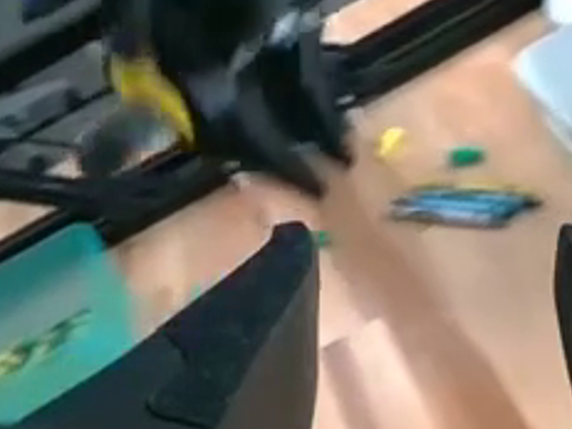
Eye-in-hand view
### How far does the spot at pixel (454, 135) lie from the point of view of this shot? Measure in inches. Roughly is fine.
About 23 in.

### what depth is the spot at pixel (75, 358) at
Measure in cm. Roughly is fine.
Close to 54 cm.

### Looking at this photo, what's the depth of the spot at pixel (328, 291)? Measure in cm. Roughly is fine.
Approximately 55 cm.

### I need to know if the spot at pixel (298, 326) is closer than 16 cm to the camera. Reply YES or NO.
YES

